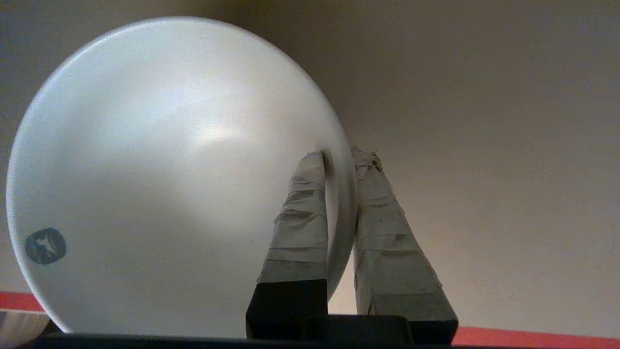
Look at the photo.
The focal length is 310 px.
From where the picture was taken, the point at (546, 148) is about 174mm away.
From where the picture was taken, the point at (479, 271) is about 184mm away.
From where the picture was taken, the point at (474, 249) is about 182mm away.
